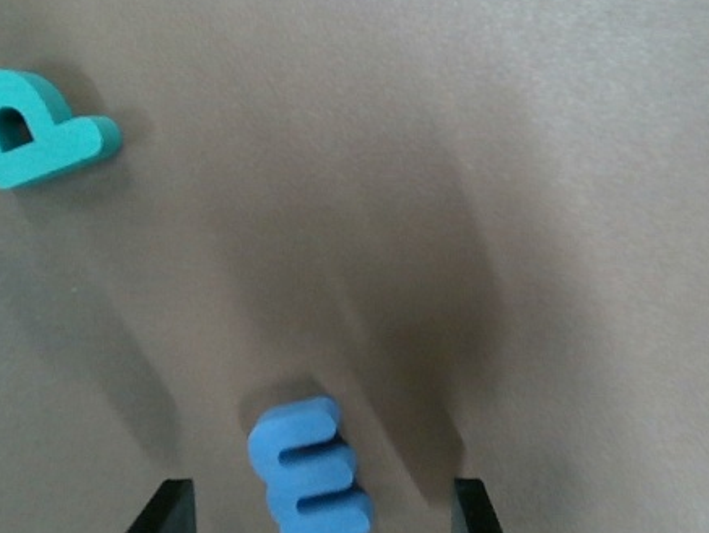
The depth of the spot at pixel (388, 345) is 6 inches.
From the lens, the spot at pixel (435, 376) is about 6 inches away.
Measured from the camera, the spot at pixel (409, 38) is 5 inches away.
